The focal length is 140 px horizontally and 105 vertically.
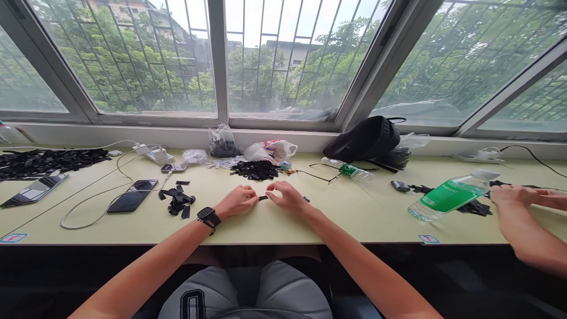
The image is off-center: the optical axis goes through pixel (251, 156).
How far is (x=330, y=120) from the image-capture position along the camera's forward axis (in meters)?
0.81

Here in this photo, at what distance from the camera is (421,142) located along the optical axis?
618 mm

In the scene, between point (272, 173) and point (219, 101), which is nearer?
point (272, 173)

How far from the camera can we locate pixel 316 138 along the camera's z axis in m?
0.85

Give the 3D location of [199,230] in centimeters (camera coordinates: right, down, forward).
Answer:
(-11.8, 22.0, 31.2)

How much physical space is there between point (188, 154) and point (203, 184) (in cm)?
24.0

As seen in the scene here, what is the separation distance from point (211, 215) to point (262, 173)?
0.30 metres

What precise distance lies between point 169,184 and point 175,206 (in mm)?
138

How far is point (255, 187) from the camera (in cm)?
51.0

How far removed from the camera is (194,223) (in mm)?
324

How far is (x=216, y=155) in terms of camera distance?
2.278 feet

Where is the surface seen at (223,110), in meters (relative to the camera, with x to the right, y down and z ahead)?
(-0.143, -0.307, 0.703)

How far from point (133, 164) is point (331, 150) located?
3.078ft

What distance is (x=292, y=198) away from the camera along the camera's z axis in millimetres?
382

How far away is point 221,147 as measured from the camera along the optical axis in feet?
2.08

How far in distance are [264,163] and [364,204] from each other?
410mm

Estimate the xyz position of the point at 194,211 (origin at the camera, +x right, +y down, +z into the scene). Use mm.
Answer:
(-170, 212, 407)

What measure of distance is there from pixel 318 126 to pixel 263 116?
383 mm

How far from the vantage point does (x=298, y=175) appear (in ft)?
1.97
